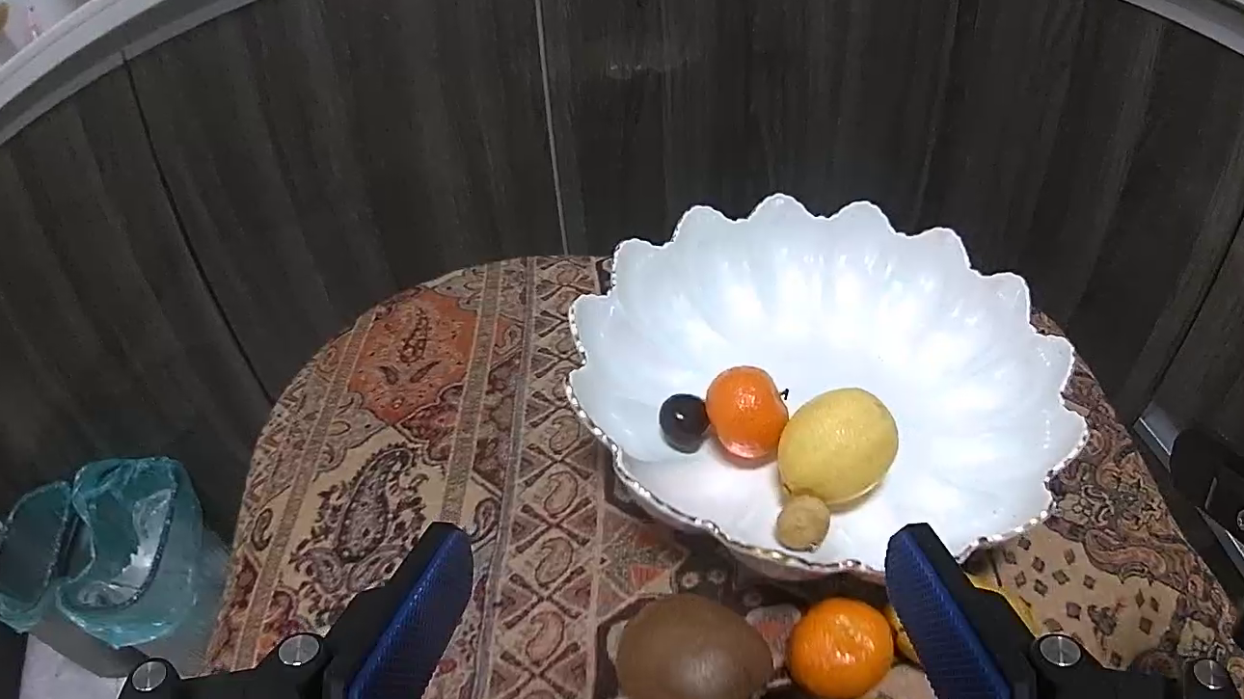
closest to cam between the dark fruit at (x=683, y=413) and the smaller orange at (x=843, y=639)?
The smaller orange is closer to the camera.

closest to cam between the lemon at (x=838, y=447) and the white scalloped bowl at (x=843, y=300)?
The lemon is closer to the camera.

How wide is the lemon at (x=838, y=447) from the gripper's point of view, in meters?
Probably around 0.062 m.

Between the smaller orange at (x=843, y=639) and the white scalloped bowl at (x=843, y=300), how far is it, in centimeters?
That's roughly 24.5 cm.

